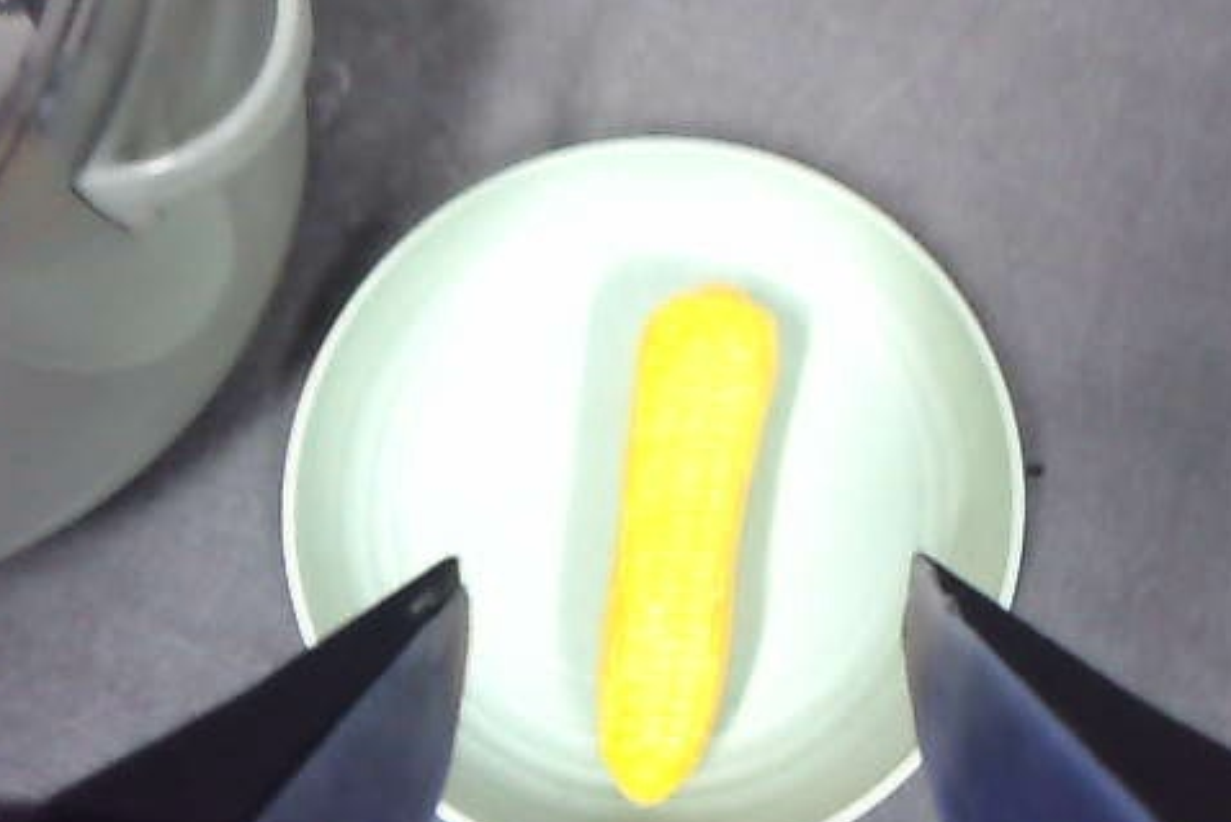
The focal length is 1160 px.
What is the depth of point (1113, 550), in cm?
33.6
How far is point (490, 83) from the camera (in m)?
0.380
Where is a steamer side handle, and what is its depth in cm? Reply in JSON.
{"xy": [292, 27], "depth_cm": 24.5}
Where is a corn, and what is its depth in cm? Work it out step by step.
Pixel: (683, 521)
Opposite edges: (634, 803), (720, 287)
Size in the image = √((720 − 634)² + (803 − 287)²) = 523 px
Real size ≈ 13.6 cm
Depth = focal length × real size / size in the image = 1160 × 13.6 / 523 = 30.2 cm
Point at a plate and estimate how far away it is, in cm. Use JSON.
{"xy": [413, 444], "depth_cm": 33.9}
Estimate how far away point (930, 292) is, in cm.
33.2
